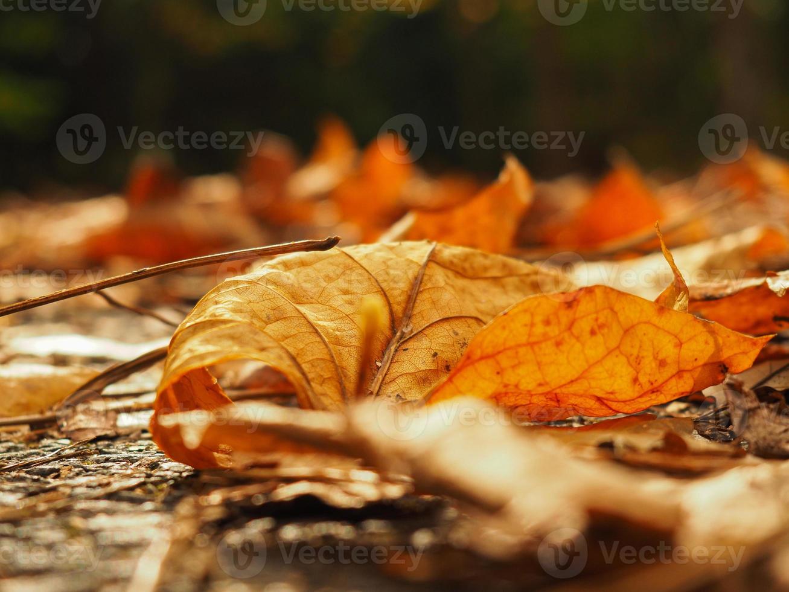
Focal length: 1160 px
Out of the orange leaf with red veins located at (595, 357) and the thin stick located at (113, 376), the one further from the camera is the thin stick.
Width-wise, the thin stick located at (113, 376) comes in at 3 millimeters.
